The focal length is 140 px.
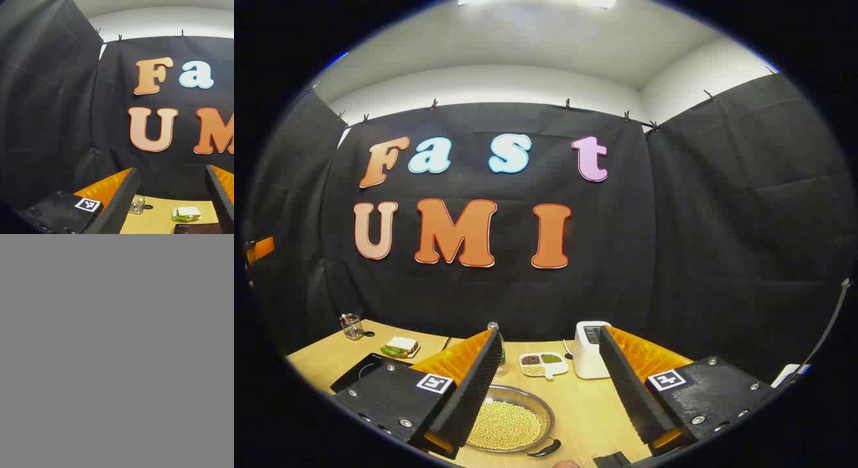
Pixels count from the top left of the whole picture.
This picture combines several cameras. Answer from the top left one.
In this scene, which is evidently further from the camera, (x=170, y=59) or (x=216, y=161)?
(x=170, y=59)

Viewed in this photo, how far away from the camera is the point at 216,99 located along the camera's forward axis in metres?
0.65

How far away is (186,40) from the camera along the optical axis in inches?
30.22

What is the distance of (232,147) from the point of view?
584mm

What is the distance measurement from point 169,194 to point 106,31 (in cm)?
209.1

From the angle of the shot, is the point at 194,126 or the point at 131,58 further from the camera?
the point at 131,58

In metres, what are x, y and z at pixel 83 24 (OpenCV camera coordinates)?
(-0.346, -0.772, 0.872)

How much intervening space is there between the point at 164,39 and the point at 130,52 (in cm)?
28.8

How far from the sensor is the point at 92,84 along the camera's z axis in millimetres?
1058

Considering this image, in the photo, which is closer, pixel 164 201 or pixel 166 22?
pixel 164 201

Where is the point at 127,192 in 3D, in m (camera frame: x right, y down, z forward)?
(0.003, 0.079, 0.116)

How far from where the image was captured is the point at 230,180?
8.4 centimetres

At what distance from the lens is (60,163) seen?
2.296 ft

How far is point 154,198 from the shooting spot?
2.467 ft

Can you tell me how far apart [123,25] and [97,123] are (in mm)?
1468

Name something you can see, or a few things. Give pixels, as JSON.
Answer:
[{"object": "sandwich", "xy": [186, 213]}]

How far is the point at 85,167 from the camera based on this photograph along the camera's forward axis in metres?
0.85

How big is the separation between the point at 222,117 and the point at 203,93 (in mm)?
196
